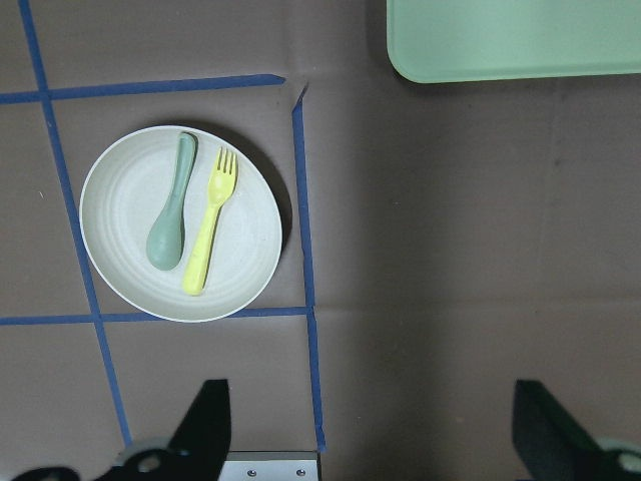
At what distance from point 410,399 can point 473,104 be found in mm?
334

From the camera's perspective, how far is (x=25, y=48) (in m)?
0.432

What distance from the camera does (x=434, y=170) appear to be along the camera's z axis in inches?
17.96

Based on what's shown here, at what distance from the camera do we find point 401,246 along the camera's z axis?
1.589 ft

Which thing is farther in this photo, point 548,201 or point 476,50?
point 548,201

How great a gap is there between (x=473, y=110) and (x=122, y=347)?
0.459m

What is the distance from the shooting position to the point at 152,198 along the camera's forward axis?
1.570 feet

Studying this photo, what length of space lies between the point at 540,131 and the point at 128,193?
407 millimetres

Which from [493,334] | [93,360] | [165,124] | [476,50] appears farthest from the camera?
[93,360]

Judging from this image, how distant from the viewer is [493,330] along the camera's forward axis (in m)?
0.512

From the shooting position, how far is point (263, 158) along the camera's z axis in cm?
46.1

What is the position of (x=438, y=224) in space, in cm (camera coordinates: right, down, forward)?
(11.1, -1.4, 47.5)

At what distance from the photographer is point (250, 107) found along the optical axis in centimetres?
44.4

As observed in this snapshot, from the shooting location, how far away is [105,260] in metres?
0.491

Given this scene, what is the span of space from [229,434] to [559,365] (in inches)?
19.05

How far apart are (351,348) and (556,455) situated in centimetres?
42.1

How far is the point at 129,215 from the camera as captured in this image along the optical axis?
1.592 feet

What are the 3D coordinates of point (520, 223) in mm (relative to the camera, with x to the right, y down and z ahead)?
(192, -15, 471)

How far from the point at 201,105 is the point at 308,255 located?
0.182 metres

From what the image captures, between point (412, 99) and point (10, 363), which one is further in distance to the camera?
point (10, 363)

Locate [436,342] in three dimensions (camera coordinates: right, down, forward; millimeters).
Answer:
(119, 114, 520)

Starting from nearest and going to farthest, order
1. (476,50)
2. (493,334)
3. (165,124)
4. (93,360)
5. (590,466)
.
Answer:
(590,466) → (476,50) → (165,124) → (493,334) → (93,360)

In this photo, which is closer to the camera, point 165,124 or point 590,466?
point 590,466
